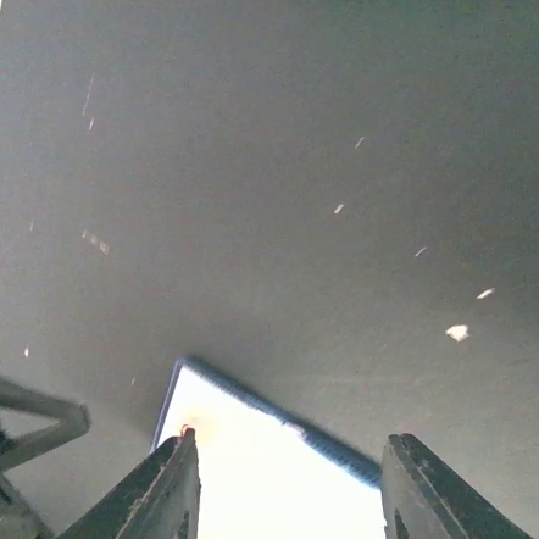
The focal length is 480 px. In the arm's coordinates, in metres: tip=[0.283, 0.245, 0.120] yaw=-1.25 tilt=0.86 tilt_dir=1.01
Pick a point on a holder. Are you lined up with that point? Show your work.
Holder: pixel (257, 482)
Where the gripper would land, going straight down: (462, 420)
Error right in the image ≈ -0.096 m
Error up in the image ≈ -0.033 m
Image right, in the arm's axes = (cos(yaw), sin(yaw)) = (cos(-1.25), sin(-1.25)) = (0.315, -0.949)
Image up, in the arm's axes = (-sin(yaw), cos(yaw)) = (0.949, 0.315)
Move = error right * image right + error up * image up = -0.096 * (0.315, -0.949) + (-0.033) * (0.949, 0.315) = (-0.062, 0.081) m
Goal = tip + move = (0.283, 0.245) + (-0.062, 0.081) = (0.221, 0.326) m
Distance to move = sqrt((-0.062)^2 + 0.081^2) = 0.102 m
Lined up (within 0.02 m)? 0.102 >= 0.02, so no
